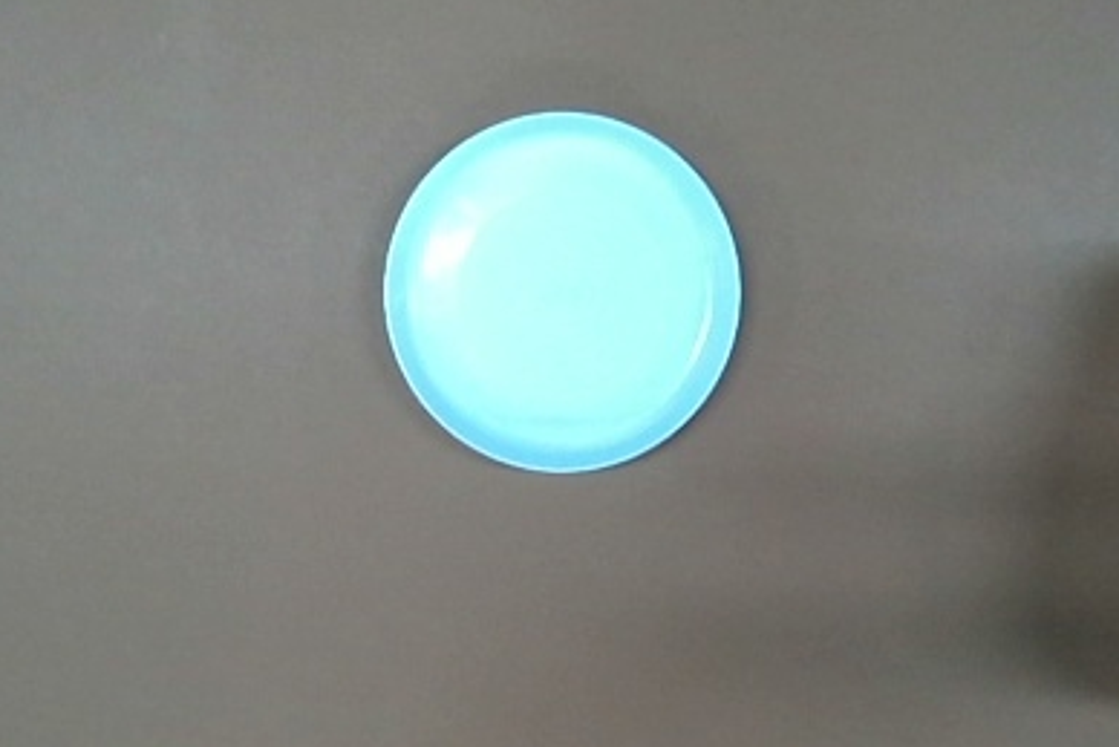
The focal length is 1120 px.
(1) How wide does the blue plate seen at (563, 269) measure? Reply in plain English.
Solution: The blue plate seen at (563, 269) is roughly 185 millimeters across.
